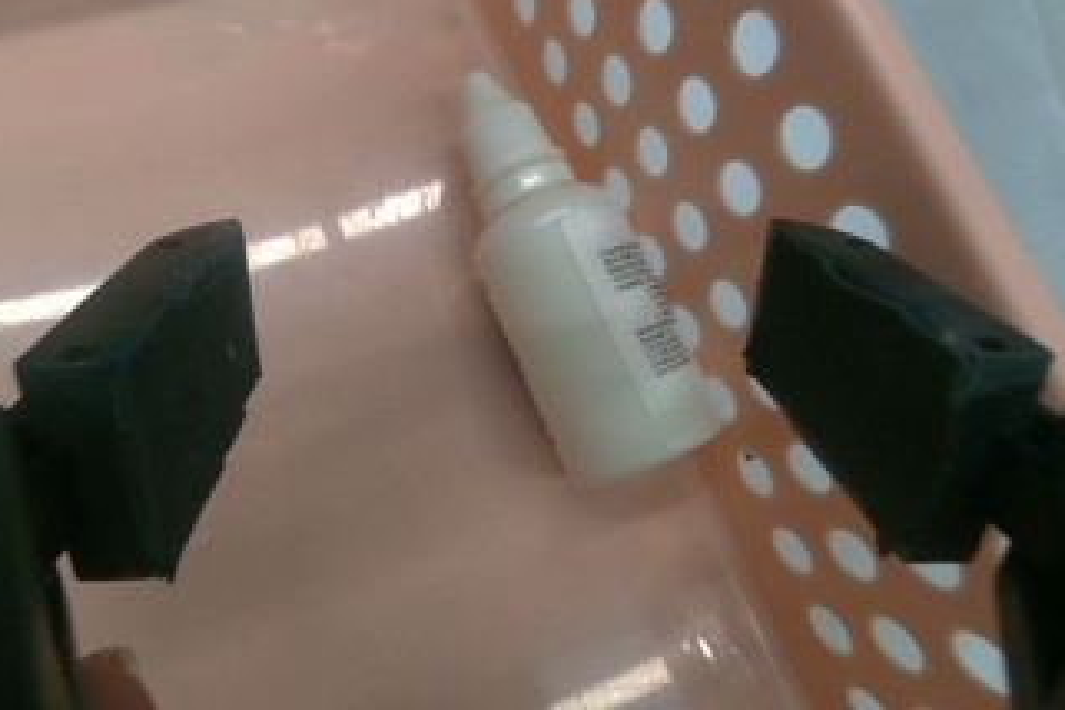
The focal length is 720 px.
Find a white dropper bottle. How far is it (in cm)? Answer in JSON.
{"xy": [592, 333], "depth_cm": 12.5}
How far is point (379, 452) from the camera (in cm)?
14.2
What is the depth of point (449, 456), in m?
0.14
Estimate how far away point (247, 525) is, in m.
0.14
